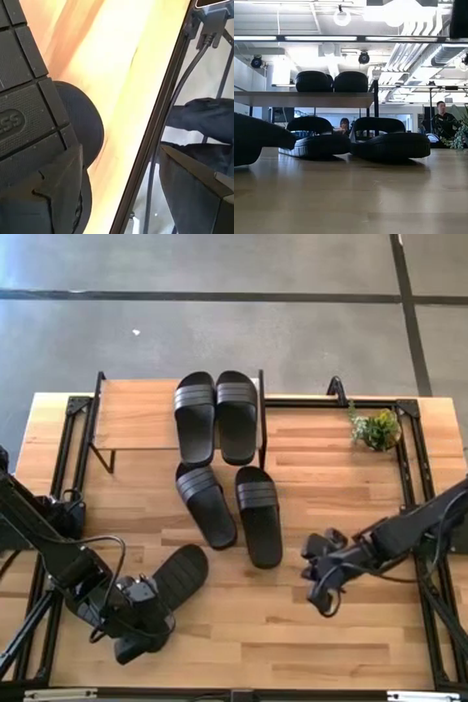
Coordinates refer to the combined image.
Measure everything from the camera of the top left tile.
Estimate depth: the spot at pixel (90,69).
approximately 19.1 centimeters
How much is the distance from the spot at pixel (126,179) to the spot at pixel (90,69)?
approximately 12.5 centimeters
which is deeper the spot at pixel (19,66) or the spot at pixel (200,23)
the spot at pixel (200,23)
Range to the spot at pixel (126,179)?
approximately 23.4 centimeters
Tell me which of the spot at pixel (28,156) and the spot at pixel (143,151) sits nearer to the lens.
the spot at pixel (28,156)
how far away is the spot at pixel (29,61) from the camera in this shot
approximately 10.6 centimeters
